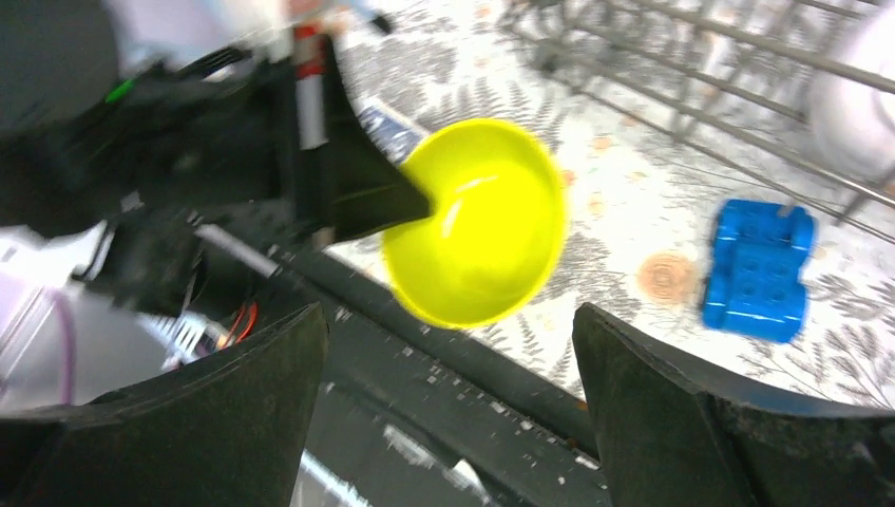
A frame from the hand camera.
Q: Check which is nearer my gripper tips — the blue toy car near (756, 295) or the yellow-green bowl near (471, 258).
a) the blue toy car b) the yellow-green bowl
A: b
